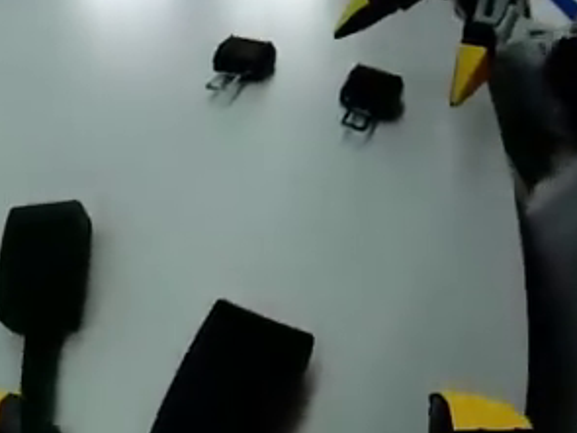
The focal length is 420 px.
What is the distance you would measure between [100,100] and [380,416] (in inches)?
12.81

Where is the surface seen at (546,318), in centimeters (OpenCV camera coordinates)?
(17.3, 6.7, 23.0)

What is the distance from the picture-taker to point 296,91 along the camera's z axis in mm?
352

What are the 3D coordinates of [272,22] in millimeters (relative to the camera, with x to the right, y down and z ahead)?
(-13, -228, 451)

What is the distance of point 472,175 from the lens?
298mm

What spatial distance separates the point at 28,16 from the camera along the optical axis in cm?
48.0

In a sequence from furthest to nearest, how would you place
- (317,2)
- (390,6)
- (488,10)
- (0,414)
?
(317,2) > (390,6) > (488,10) > (0,414)

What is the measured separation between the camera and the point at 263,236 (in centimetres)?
24.7

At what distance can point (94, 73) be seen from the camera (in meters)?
0.361

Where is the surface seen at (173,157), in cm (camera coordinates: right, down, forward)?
(-8.2, -4.2, 28.6)

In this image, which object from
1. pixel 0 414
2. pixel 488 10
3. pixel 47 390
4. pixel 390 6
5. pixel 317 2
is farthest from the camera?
pixel 317 2

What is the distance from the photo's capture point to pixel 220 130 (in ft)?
1.014

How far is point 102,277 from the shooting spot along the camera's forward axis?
218 mm

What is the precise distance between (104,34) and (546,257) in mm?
500

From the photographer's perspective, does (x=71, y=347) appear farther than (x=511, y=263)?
No

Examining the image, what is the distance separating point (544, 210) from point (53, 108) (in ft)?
1.359

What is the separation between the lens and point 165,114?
12.58 inches

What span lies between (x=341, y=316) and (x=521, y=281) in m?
0.126

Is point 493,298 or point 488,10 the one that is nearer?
point 493,298

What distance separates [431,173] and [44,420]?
291 mm

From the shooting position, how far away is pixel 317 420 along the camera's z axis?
0.587 feet

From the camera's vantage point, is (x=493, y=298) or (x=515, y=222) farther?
(x=515, y=222)

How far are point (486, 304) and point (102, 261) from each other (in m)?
0.229
